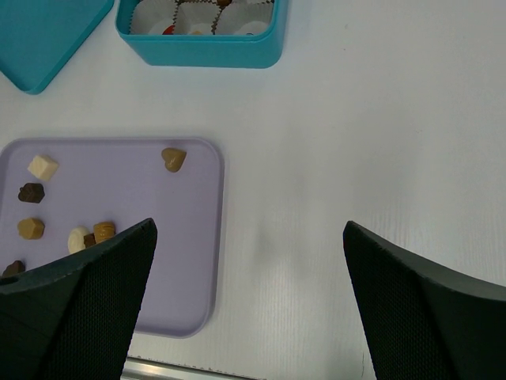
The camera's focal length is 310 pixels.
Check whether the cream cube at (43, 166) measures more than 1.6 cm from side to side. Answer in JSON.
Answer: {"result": true}
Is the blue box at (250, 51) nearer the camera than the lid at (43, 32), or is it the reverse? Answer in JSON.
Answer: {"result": "blue box"}
